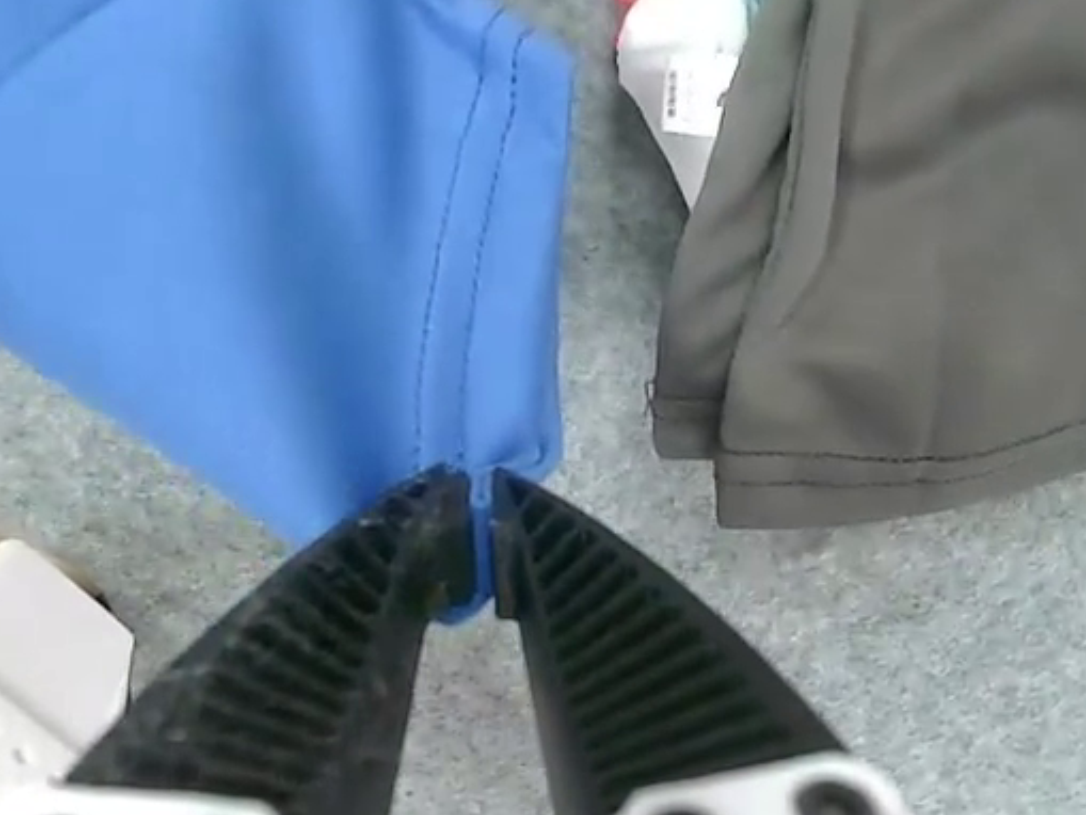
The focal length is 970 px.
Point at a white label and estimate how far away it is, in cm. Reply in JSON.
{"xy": [696, 75], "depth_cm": 18.1}
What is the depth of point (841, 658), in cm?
29.8
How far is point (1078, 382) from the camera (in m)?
0.186
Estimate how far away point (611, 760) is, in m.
0.086
